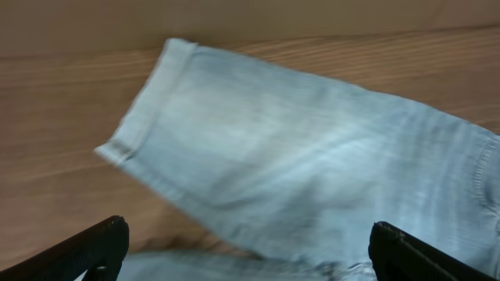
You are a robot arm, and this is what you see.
The denim @ [294, 156], left or right of the fingertips, and how much?
A) 55 mm to the left B) 55 mm to the right
B)
